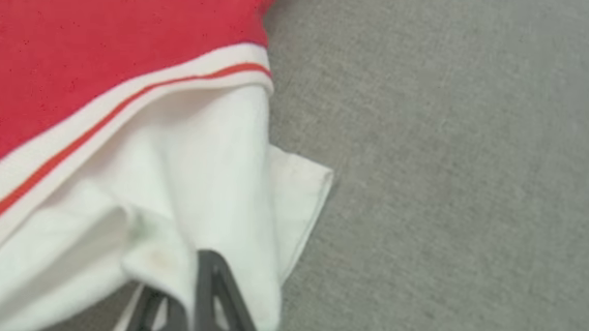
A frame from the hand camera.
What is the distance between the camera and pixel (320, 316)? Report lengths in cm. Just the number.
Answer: 16.0
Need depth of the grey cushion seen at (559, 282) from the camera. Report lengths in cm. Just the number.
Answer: 20.0
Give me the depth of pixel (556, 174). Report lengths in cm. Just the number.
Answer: 23.3
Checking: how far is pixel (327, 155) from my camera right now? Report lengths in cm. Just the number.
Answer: 19.7
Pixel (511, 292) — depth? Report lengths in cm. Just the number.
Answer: 19.0
